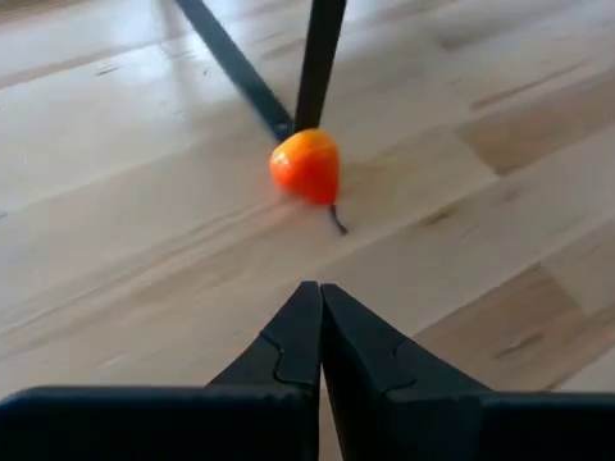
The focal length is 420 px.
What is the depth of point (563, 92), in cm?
25.0
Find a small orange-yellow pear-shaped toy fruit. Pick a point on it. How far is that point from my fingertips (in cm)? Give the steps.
Where the fingertips would meet: at (315, 306), depth ~ 11.0 cm
Small orange-yellow pear-shaped toy fruit: at (304, 164), depth ~ 18.2 cm
Ahead = object depth - fingertip depth = 18.2 - 11.0 = 7.2 cm
Right of the fingertips ~ 0.2 cm
Down from the fingertips ~ -5.0 cm
Total distance = sqrt(ahead**2 + right**2 + down**2) = sqrt(7.2**2 + 0.2**2 + (-5.0)**2) = 8.8 cm
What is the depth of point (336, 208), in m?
0.200
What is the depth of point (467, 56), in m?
0.263
